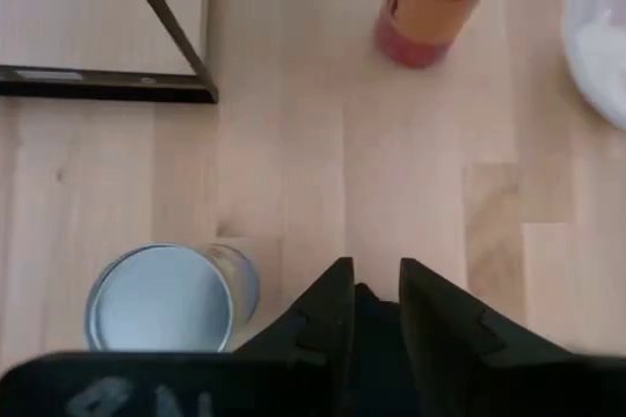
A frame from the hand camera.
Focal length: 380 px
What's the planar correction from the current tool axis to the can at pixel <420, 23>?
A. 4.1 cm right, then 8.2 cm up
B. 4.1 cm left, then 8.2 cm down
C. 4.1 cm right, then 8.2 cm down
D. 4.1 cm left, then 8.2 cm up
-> A
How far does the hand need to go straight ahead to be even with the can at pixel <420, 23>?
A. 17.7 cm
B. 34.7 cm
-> A
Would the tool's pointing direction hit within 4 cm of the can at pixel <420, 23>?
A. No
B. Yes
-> A
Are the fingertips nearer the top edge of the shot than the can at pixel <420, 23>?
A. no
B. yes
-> A
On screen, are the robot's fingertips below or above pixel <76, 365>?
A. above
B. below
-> A
